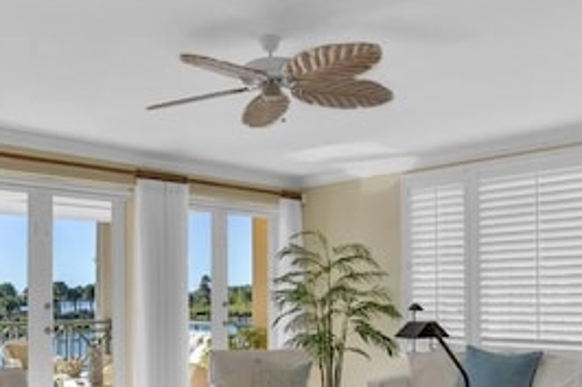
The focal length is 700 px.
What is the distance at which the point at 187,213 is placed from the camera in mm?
6126

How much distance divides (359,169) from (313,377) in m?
2.11

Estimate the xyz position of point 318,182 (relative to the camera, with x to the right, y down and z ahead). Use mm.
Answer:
(242, -84, 7213)

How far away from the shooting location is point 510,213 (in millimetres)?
5904

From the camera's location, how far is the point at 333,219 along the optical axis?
711 centimetres

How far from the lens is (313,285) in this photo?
696 cm

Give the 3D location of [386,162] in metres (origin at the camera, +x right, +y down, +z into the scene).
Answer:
(0.81, -0.24, 6.60)

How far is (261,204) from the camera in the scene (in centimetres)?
708

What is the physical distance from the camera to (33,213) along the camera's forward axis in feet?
17.3

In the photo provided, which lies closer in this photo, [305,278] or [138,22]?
[138,22]

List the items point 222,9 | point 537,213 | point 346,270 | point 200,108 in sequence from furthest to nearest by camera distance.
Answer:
point 346,270
point 537,213
point 200,108
point 222,9

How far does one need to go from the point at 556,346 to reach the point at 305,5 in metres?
3.65

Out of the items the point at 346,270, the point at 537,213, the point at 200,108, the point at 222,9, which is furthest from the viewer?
the point at 346,270

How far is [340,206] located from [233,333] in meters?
1.62

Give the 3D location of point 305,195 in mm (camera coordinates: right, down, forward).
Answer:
(118, 45, 7358)

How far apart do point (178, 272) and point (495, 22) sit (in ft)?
11.1

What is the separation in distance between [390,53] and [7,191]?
3.04m

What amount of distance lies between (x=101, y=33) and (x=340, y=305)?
4.18 meters

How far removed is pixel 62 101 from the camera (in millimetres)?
4357

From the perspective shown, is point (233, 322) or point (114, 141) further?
point (233, 322)

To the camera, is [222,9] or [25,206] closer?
[222,9]

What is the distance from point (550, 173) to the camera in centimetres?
573

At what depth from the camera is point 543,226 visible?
5.71 metres
